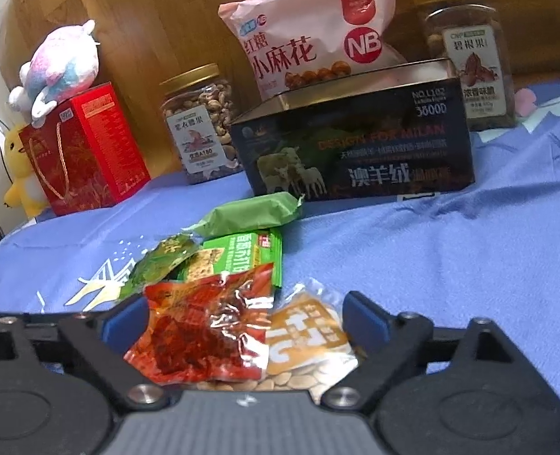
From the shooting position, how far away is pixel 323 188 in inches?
11.15

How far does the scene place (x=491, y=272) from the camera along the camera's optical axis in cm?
15.0

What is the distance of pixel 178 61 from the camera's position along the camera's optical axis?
473mm

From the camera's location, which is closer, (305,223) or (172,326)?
(172,326)

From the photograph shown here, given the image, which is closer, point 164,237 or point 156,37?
point 164,237

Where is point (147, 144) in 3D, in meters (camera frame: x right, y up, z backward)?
(-0.239, 0.152, -0.566)

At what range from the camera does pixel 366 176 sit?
0.259m

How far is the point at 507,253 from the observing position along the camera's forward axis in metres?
0.156

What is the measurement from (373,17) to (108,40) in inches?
17.75

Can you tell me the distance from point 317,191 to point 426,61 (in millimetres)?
181

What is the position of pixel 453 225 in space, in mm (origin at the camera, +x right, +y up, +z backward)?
(109, 0, -191)

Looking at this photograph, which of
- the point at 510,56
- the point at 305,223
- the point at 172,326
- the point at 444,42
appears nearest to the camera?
the point at 172,326

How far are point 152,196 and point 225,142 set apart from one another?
13.2 cm

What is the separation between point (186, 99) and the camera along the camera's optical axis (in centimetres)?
41.4

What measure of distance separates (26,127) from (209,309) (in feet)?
1.875

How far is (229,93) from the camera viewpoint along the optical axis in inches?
17.38

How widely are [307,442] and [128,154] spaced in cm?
57.0

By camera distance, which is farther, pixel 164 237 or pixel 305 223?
pixel 164 237

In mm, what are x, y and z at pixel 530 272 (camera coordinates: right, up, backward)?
(132, -24, -138)

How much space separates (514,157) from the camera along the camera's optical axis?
0.207 metres

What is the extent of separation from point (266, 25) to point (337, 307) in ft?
1.136

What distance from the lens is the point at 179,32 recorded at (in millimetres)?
444

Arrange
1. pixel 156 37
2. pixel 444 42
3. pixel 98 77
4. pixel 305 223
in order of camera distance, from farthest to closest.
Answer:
pixel 98 77, pixel 156 37, pixel 444 42, pixel 305 223
